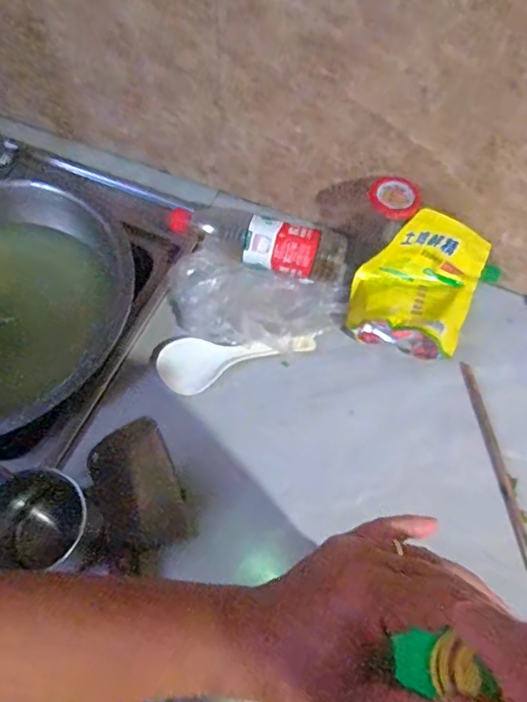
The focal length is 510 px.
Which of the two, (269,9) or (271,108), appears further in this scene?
(271,108)

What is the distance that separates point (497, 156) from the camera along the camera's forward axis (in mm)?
542

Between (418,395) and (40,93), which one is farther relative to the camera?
(40,93)

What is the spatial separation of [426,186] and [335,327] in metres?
0.199

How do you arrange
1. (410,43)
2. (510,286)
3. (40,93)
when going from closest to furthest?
1. (410,43)
2. (510,286)
3. (40,93)

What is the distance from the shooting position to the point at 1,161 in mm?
772

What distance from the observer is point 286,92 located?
0.586 meters

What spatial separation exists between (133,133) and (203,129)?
139mm

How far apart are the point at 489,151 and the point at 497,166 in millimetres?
21

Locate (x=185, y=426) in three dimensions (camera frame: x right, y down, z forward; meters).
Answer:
(-0.090, 0.087, 0.585)

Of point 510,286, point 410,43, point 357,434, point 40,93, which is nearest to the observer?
point 410,43

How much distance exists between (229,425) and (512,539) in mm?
317

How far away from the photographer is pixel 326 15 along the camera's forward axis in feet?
1.625

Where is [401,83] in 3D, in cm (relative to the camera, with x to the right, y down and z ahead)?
(14.1, -27.2, 51.7)

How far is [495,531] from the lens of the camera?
0.519 metres

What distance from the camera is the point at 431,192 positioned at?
0.608m

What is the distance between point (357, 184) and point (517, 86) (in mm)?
211

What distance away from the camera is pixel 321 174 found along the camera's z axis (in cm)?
66.2

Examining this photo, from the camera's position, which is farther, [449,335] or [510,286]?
[510,286]

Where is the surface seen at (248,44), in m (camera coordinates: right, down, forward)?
(-0.016, -0.338, 0.559)

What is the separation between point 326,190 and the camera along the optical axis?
0.676 metres

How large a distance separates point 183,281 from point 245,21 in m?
0.290

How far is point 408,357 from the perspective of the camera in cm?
62.5
